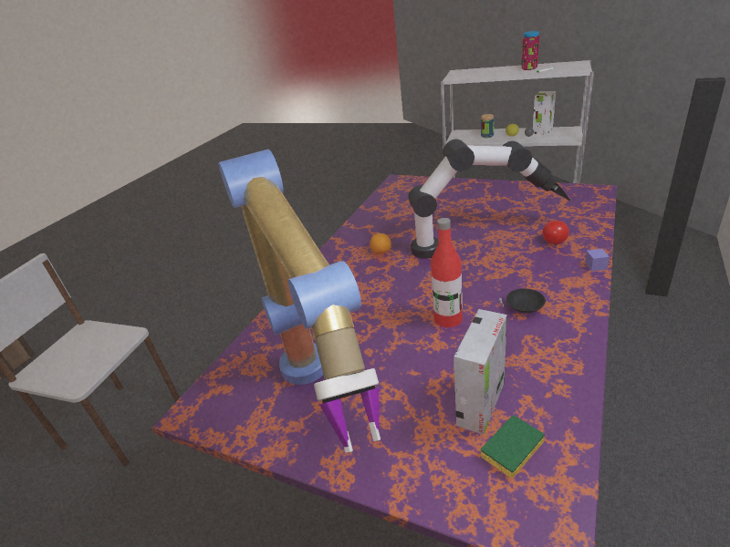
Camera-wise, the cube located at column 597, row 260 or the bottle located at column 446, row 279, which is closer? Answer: Out of the cube located at column 597, row 260 and the bottle located at column 446, row 279, closest to the camera is the bottle.
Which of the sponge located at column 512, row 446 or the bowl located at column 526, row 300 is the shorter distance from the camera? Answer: Of the sponge located at column 512, row 446 and the bowl located at column 526, row 300, nearest the camera position is the sponge.
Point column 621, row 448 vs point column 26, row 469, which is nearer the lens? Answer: Of point column 621, row 448 and point column 26, row 469, the one in front from the camera's view is point column 621, row 448.
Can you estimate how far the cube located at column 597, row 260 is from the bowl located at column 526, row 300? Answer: A straight line from the bowl located at column 526, row 300 to the cube located at column 597, row 260 would be 0.26 m long.
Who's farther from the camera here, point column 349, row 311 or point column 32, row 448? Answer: Comparing how far point column 349, row 311 and point column 32, row 448 are from the camera, the farther is point column 32, row 448.
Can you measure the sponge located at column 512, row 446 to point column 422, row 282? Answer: The straight-line distance between the sponge located at column 512, row 446 and point column 422, row 282 is 0.63 m.
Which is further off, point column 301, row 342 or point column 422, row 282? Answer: Depth comparison of point column 301, row 342 and point column 422, row 282: the farther is point column 422, row 282.
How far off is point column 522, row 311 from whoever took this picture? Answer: The camera sees point column 522, row 311 at a depth of 1.25 m.
